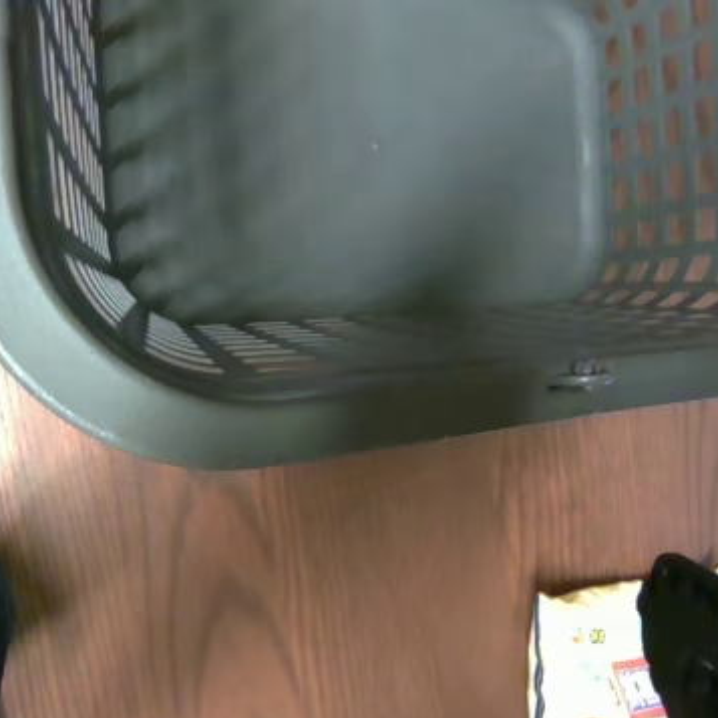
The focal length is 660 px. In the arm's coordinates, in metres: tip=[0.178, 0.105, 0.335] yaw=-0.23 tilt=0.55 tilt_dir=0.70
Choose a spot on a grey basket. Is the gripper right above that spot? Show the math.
Grey basket: pixel (670, 242)
Spot straight below the gripper: (209, 483)
Gap right in the image ≈ 0.343 m
Gap up in the image ≈ 0.111 m
Image right, in the arm's axes = (cos(yaw), sin(yaw)) = (cos(-0.23), sin(-0.23)) = (0.974, -0.228)
Image up, in the arm's axes = (-sin(yaw), cos(yaw)) = (0.228, 0.974)
Move = gap right * image right + gap up * image up = 0.343 * (0.974, -0.228) + 0.111 * (0.228, 0.974) = (0.359, 0.030) m
Target = tip + move = (0.178, 0.105) + (0.359, 0.030) = (0.537, 0.135) m
Length of the move = sqrt(0.359^2 + 0.030^2) = 0.360 m
Lined up (within 0.02 m)? 0.360 >= 0.02, so no
